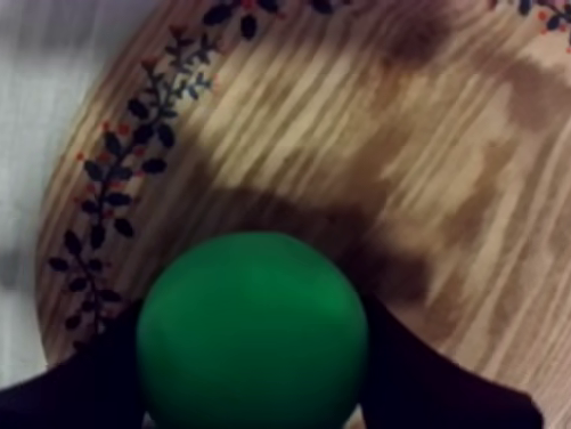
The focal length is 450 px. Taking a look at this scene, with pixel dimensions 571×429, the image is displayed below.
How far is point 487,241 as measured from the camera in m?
0.151

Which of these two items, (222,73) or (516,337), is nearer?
(222,73)

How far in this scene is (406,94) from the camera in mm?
134

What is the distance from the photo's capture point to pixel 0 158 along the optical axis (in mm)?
133

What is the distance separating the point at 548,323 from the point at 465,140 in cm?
9.1

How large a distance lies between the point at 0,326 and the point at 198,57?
0.132 m

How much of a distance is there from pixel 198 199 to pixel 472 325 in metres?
0.114

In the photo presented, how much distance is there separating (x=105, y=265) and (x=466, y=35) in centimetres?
14.1

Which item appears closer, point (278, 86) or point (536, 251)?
point (278, 86)

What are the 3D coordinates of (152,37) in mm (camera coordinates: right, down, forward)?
(-40, -53, 121)

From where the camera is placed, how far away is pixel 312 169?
0.457 ft

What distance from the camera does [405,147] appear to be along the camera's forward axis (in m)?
0.140

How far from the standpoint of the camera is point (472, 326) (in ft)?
0.525

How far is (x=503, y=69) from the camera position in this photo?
0.435ft

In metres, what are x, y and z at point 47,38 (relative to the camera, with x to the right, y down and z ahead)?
(-0.079, -0.059, 0.124)

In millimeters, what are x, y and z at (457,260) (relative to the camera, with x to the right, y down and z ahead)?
(62, 17, 152)

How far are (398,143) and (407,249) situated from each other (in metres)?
0.037

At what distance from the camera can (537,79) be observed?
0.134 m

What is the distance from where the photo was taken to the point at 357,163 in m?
0.140

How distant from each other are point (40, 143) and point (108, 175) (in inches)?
1.22
